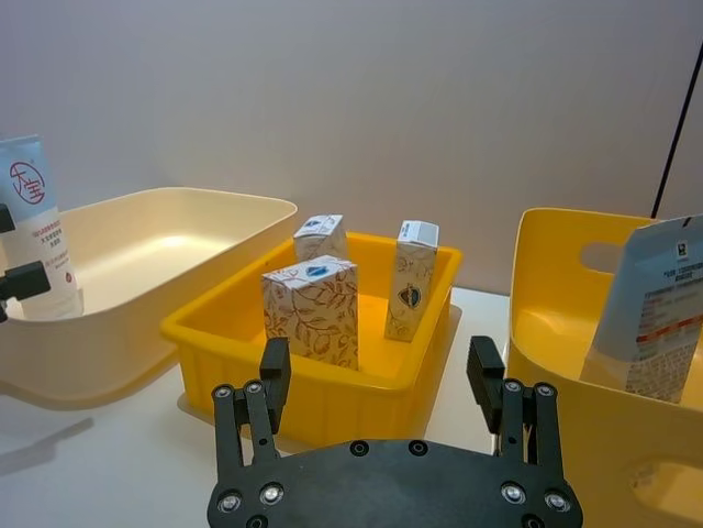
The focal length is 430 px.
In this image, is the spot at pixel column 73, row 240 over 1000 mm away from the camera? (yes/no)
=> no
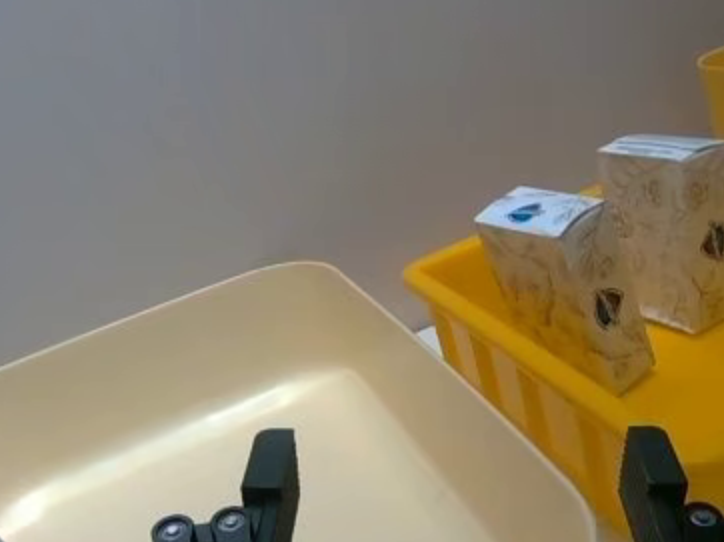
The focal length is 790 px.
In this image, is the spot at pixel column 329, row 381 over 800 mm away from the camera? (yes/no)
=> no
